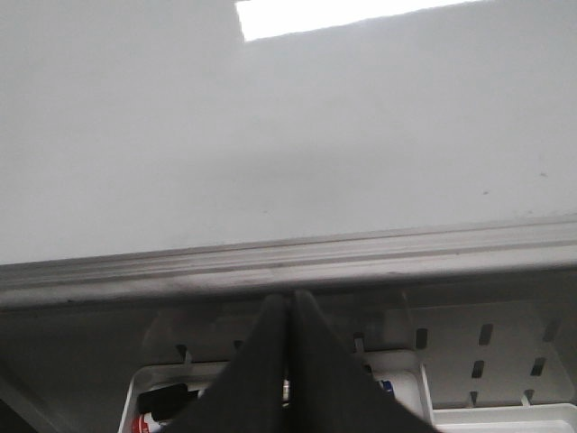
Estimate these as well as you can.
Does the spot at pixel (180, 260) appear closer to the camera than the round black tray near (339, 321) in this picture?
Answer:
I don't see the round black tray anywhere in the frame.
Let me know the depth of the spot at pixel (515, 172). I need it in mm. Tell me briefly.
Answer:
Looks like 179 millimetres.
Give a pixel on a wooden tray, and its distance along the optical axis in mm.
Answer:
No wooden tray in view, so I can't say.
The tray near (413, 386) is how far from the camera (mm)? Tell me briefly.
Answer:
Somewhere near 291 millimetres.
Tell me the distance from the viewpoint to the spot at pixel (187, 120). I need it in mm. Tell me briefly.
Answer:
Estimated at 195 millimetres.
